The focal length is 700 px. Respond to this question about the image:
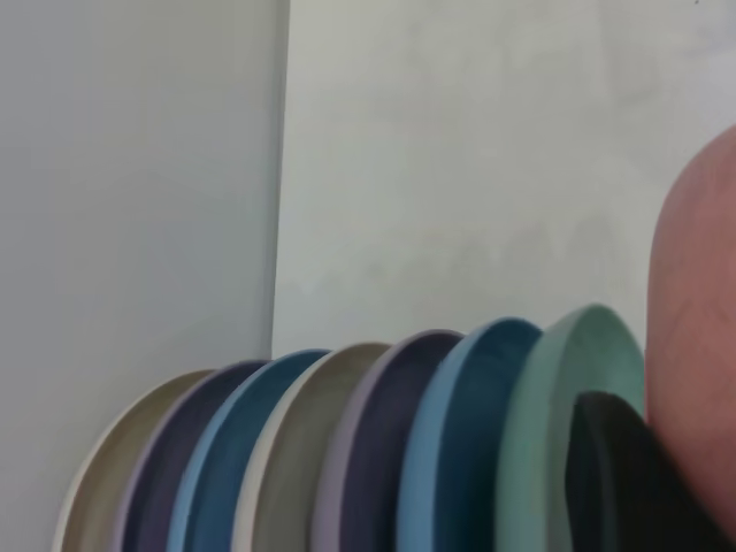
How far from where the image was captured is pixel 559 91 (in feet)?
1.543

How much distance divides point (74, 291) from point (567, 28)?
376 millimetres

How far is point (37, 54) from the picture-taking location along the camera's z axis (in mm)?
464

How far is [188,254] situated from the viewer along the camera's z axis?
56.6cm

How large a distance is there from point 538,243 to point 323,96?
232 millimetres

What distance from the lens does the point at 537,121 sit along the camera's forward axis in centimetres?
47.4

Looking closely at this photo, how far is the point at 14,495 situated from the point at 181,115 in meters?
0.301

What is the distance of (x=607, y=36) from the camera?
0.461 meters

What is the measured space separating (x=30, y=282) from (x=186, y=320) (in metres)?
0.130

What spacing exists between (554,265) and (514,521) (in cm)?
24.1

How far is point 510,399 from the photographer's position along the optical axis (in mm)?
273

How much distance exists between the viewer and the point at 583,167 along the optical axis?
450mm

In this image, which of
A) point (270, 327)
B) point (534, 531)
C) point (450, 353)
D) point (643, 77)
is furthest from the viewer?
point (270, 327)

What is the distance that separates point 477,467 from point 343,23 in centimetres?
43.8

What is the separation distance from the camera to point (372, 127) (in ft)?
1.793

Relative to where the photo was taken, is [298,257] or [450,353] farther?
[298,257]

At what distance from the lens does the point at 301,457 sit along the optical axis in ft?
0.937

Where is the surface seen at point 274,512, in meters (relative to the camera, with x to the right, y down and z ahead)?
(-0.039, 0.087, 0.270)

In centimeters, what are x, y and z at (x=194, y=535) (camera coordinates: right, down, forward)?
(-7.1, 9.9, 28.0)

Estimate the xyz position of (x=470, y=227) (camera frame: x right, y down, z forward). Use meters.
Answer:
(0.065, -0.039, 0.484)

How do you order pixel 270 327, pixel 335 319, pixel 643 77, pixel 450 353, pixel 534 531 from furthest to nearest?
pixel 270 327 → pixel 335 319 → pixel 643 77 → pixel 450 353 → pixel 534 531

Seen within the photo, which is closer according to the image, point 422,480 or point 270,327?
point 422,480
